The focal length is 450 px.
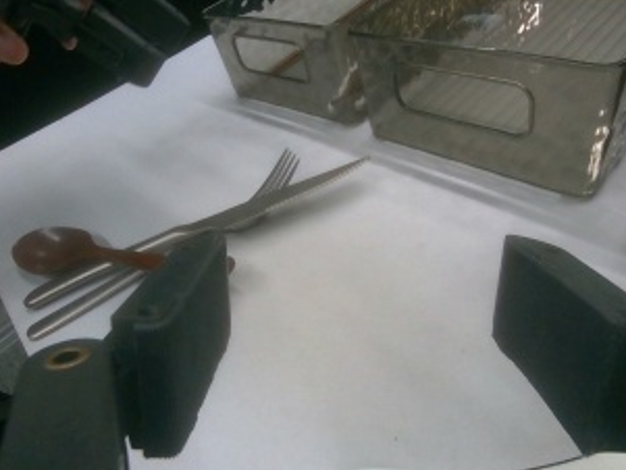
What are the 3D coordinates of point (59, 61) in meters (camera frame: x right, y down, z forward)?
(-0.607, -0.417, 1.087)

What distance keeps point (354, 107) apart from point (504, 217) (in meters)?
0.142

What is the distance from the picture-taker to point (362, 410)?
187 millimetres

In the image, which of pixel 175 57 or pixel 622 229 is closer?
pixel 622 229

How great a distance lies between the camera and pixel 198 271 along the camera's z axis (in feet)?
0.277

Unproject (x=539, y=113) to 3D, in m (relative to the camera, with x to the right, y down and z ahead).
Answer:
(0.109, -0.059, 0.215)

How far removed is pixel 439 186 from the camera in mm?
269

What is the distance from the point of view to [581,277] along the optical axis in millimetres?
75

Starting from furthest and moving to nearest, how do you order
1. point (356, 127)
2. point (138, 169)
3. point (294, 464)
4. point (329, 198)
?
1. point (138, 169)
2. point (356, 127)
3. point (329, 198)
4. point (294, 464)

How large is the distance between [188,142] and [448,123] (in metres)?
0.223

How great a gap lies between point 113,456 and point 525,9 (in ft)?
1.523

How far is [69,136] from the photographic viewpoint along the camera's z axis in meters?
0.453

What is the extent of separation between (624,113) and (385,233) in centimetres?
12.8

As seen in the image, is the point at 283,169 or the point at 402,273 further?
the point at 283,169

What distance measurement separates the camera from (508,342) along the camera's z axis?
0.090 m

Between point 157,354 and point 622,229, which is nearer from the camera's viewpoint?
point 157,354

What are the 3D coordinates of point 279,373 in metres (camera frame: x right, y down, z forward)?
(-0.015, 0.064, 0.209)

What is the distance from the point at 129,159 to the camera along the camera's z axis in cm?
39.1

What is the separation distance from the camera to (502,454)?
162 mm

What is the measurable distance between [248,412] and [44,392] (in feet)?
0.495

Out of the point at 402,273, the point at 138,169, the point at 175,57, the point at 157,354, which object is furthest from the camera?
the point at 175,57

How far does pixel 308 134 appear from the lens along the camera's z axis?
0.347 m
